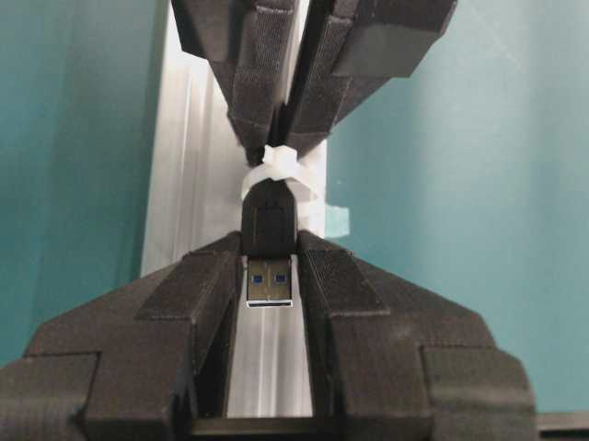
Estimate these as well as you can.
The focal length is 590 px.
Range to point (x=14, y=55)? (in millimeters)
237 mm from the camera.
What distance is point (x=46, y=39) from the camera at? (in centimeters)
It's roughly 24.0 cm from the lens.
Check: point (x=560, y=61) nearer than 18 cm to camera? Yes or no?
No.
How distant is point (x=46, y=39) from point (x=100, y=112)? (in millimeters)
Roughly 41 mm.
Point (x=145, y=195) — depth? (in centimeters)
Maybe 22.4 cm.
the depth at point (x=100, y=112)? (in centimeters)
Around 23.2 cm.
